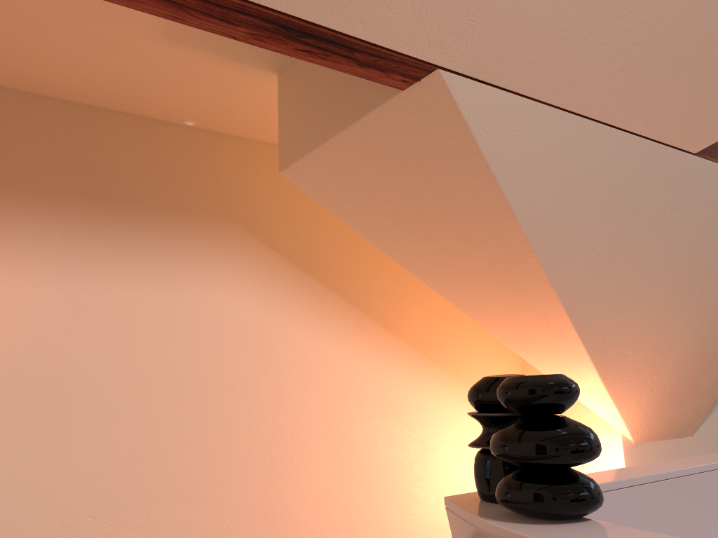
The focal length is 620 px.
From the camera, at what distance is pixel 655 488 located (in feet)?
4.12

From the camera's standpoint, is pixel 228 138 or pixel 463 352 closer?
pixel 228 138

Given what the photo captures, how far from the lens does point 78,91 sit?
2.21 m

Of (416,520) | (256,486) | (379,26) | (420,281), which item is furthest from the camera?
(420,281)

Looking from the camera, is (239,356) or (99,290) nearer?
(99,290)

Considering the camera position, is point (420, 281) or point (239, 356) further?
point (420, 281)

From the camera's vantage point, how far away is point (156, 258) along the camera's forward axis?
2.33 m

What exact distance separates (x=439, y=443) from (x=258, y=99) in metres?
1.73

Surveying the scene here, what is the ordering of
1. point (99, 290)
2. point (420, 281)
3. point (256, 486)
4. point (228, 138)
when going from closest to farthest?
point (99, 290), point (256, 486), point (228, 138), point (420, 281)

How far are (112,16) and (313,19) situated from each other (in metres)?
0.87

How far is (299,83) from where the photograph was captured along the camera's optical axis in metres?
1.99

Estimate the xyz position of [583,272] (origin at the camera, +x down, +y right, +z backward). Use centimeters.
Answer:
(-7, 73, -203)

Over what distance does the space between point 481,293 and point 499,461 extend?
4.11 ft

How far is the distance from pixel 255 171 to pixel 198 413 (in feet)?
3.38

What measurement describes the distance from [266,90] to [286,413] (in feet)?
4.12

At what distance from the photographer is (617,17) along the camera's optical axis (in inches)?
57.9

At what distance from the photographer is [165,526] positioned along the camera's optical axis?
2205mm

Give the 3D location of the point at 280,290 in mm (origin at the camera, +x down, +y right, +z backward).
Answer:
(-14, -329, -2590)

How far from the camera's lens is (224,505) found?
2.33 m

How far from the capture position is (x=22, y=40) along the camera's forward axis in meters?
1.89

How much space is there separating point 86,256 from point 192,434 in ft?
2.44

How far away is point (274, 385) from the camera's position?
251cm

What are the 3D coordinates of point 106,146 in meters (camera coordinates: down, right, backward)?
(-0.55, -0.94, -2.31)
